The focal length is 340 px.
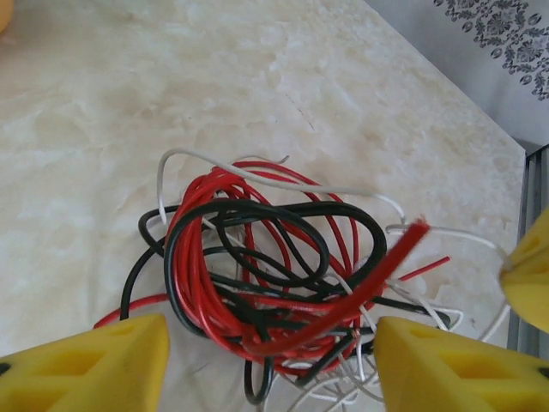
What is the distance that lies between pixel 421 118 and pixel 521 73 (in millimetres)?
267

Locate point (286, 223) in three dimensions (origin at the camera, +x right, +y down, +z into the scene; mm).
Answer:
(10, 8, 186)

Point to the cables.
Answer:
(257,300)

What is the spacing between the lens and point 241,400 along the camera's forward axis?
14.4cm

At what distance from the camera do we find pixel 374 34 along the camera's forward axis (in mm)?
437

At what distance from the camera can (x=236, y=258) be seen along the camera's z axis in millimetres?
155

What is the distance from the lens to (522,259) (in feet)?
0.331

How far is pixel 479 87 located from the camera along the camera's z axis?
53.8cm

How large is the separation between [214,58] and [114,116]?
10.3 centimetres

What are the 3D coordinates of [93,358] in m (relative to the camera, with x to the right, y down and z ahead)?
(-0.038, 0.032, 0.072)

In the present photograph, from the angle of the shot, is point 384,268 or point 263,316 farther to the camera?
point 263,316

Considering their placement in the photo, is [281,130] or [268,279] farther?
[281,130]

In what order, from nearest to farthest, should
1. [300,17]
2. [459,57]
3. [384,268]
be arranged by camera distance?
[384,268] < [300,17] < [459,57]

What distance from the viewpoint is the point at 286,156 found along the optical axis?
238 millimetres

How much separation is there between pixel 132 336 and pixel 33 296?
0.081 m

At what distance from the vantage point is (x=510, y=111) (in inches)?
20.88

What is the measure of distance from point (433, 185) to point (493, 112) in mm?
347

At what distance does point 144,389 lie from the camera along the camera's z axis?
7.9 centimetres
